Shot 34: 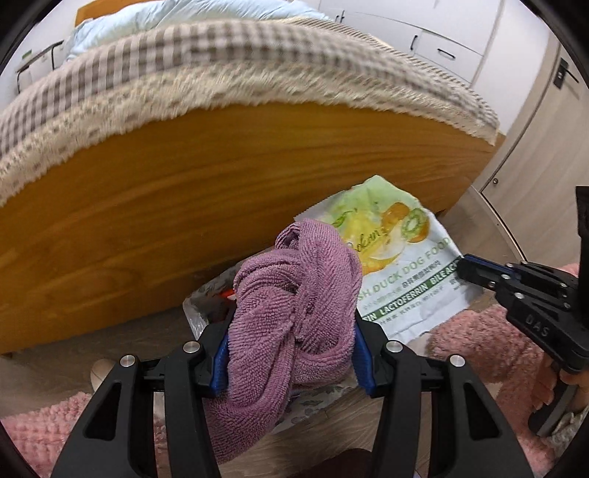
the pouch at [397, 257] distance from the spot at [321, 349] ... 14 centimeters
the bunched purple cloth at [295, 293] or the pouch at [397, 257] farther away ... the pouch
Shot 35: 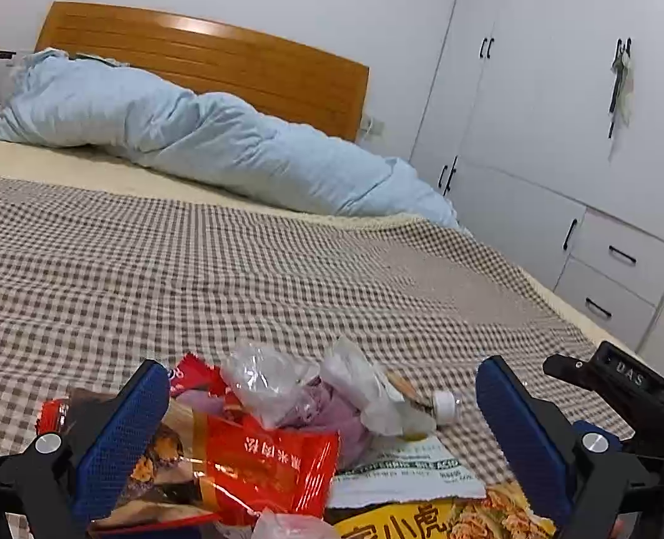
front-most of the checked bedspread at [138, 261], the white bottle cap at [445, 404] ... the white bottle cap
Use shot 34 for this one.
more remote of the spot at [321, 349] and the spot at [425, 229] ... the spot at [425, 229]
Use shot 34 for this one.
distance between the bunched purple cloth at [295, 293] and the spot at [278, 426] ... 21 centimeters
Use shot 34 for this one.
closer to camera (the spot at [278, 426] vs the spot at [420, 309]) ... the spot at [420, 309]
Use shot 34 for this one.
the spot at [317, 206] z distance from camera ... 25 centimeters
